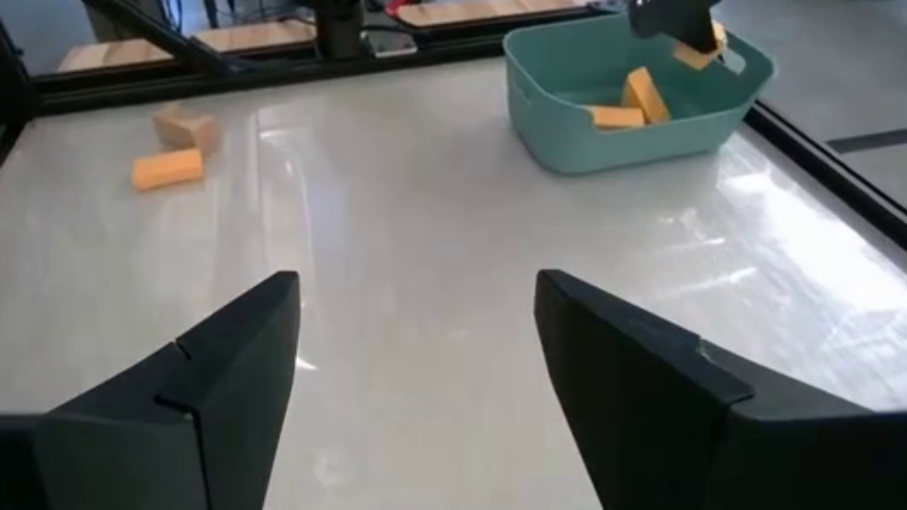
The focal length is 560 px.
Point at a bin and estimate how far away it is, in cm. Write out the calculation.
Pixel: (587, 144)
Edge pixels: (508, 106), (768, 58)
Size in pixels = sqrt((768 - 508)^2 + (106 - 58)^2) = 264 px
Actual size: about 21.6 cm
Distance = focal length * actual size / size in pixels = 560 * 21.6 / 264 = 45.8 cm
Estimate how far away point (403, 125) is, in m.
0.550
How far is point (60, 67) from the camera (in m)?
0.657
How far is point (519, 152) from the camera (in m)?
0.505
